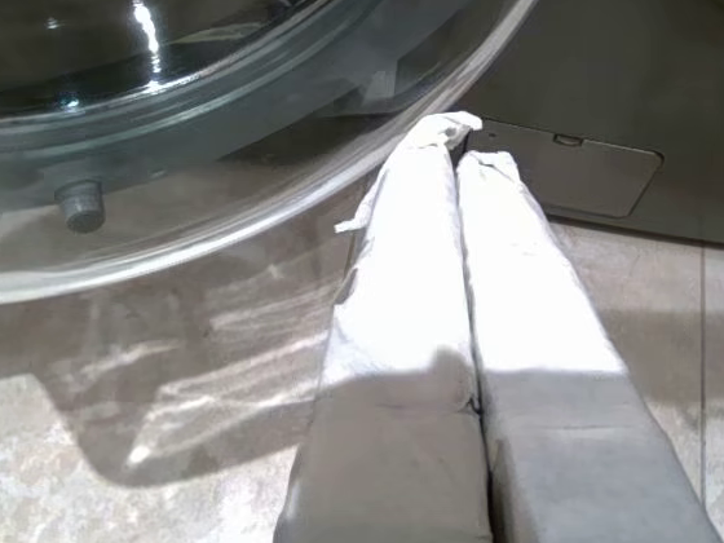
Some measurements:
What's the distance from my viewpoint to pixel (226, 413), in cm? 72.0 centimetres
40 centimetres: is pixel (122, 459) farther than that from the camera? Yes
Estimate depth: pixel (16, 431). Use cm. 70.9 centimetres
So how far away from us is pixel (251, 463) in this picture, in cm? 70.2 centimetres
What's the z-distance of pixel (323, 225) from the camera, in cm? 79.9 centimetres
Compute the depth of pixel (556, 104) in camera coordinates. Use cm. 64.2 centimetres
